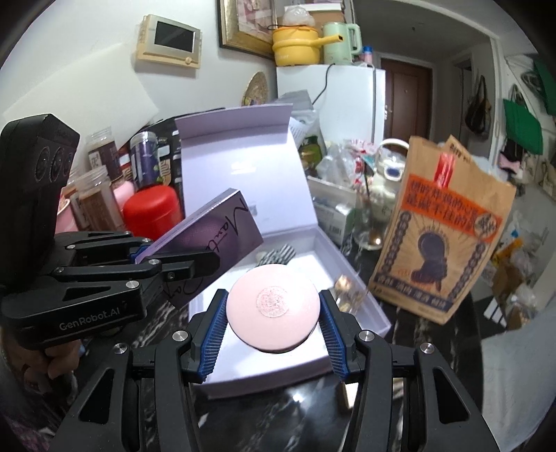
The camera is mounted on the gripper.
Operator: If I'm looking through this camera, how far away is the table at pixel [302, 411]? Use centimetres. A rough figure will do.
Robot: 18
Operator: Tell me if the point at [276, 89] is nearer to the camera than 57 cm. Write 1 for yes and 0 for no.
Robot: 0
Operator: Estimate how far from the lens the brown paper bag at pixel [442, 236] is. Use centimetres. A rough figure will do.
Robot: 20
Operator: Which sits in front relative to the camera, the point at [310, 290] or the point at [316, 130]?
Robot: point at [310, 290]
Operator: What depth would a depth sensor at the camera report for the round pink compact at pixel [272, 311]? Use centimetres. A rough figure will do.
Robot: 10
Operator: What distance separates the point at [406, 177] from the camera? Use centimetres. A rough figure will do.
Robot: 20
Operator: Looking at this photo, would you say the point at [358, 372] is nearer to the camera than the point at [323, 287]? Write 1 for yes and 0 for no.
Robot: 1
